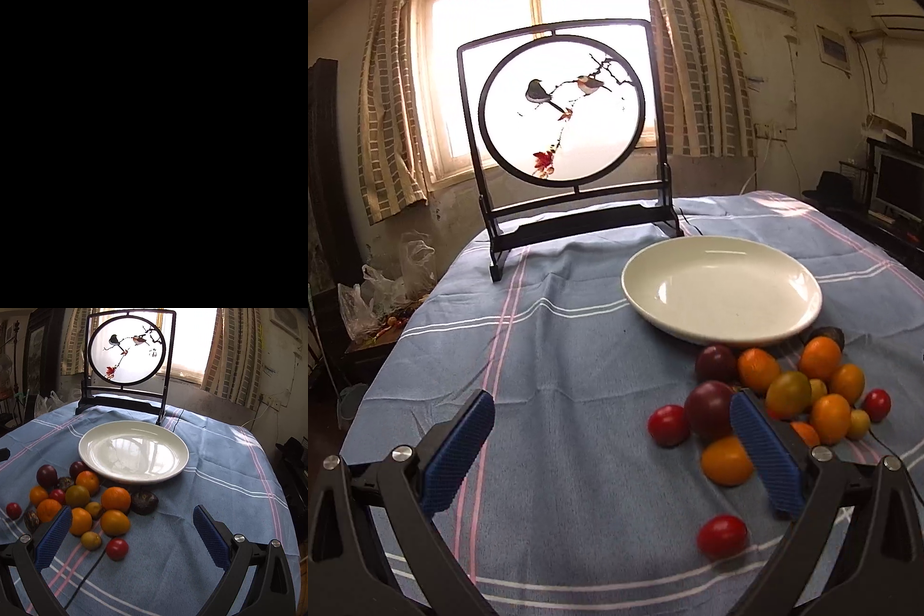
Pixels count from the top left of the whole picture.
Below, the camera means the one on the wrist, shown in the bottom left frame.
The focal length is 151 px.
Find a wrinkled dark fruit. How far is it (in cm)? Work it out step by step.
Location: (144, 502)
Edges: (144, 490), (144, 515)
Span in the image = 515 - 490 = 25 px
Physical span ≈ 4.1 cm
Depth = focal length × physical span / span in the image = 151 × 4.1 / 25 = 24.8 cm
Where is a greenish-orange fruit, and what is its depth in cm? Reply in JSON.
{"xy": [78, 495], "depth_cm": 21.3}
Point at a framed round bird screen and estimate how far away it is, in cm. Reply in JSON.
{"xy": [128, 346], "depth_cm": 42.9}
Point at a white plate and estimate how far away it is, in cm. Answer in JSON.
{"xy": [176, 442], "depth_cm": 38.5}
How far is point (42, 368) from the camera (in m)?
1.147
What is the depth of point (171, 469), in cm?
31.1
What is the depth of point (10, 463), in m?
0.294
